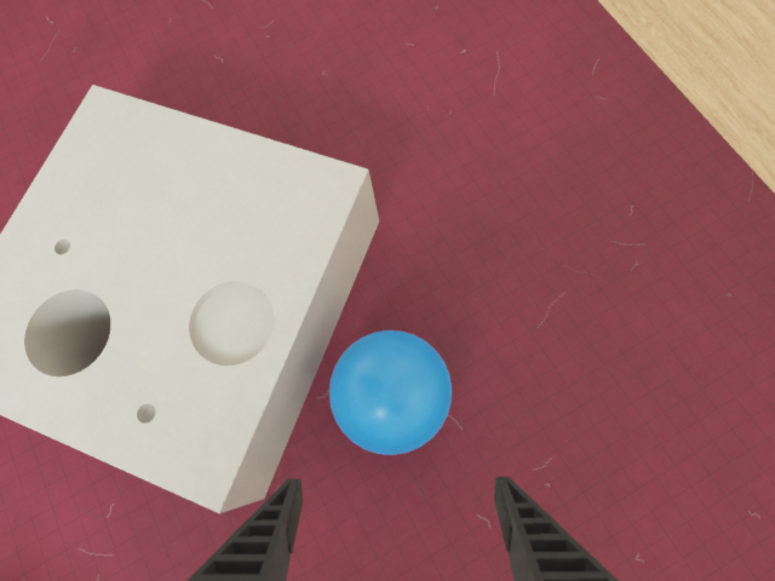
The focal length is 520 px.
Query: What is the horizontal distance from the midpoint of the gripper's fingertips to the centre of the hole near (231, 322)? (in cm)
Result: 9.8 centimetres
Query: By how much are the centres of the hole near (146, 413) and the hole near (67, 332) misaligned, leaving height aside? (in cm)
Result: 5.4 centimetres
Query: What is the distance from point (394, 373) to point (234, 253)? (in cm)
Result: 9.0 centimetres
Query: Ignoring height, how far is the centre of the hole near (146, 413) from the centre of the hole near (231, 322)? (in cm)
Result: 5.1 centimetres
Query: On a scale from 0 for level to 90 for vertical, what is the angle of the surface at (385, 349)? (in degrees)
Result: 34 degrees
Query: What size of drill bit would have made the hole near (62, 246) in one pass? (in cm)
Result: 0.8 centimetres
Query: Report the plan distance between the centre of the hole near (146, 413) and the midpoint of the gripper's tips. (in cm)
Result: 11.0 centimetres
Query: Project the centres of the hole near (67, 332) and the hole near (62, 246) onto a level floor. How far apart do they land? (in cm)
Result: 4.2 centimetres
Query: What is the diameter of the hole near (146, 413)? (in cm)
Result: 0.8 centimetres
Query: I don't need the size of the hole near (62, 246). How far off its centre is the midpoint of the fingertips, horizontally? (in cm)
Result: 18.8 centimetres
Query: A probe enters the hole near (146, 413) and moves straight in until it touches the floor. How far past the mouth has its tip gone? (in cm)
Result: 0.5 centimetres
